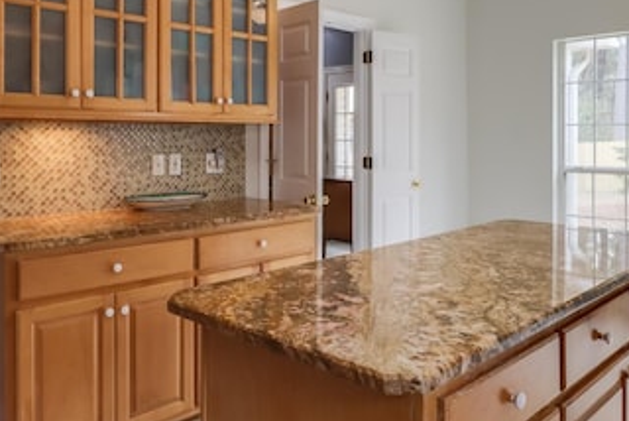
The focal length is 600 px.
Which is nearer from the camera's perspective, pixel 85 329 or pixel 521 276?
pixel 521 276

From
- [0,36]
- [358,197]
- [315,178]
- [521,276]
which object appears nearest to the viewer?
[521,276]

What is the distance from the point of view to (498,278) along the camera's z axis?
1522 mm

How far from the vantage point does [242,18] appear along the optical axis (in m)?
3.06

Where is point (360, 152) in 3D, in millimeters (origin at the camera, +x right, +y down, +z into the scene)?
(342, -430, 4283)

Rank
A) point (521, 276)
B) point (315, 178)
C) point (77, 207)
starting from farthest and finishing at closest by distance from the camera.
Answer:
point (315, 178) > point (77, 207) > point (521, 276)

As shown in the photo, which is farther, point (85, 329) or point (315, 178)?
point (315, 178)

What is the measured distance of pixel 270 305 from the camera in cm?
129

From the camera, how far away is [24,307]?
219 cm

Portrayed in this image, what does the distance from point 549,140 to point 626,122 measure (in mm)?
580

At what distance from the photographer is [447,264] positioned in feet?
5.57

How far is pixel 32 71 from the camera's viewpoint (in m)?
2.40

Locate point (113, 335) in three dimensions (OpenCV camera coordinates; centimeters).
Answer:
(-78, 47, 242)

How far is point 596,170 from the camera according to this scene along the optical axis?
15.3 feet

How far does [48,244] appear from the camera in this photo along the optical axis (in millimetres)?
2189

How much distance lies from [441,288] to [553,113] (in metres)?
3.79

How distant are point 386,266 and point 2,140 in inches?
74.2

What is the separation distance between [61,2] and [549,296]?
2183 mm

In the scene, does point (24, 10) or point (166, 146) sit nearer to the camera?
point (24, 10)

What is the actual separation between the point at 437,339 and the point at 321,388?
0.22 meters

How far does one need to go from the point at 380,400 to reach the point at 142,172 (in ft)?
7.76

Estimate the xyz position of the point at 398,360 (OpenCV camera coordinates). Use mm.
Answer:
(135, 236, 971)

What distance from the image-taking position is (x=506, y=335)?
1.10m
